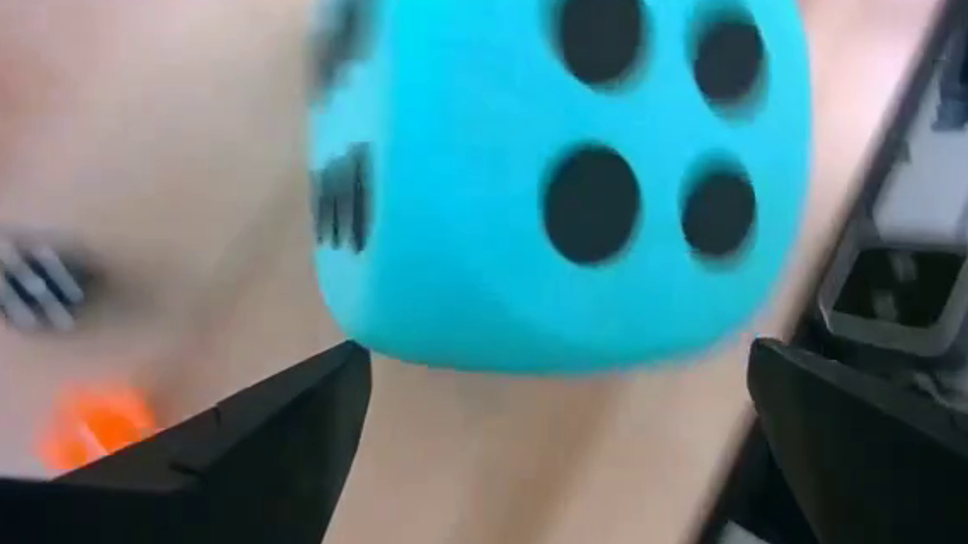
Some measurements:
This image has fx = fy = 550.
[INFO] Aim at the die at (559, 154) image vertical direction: Up
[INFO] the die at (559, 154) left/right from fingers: Left: 0.4 centimetres
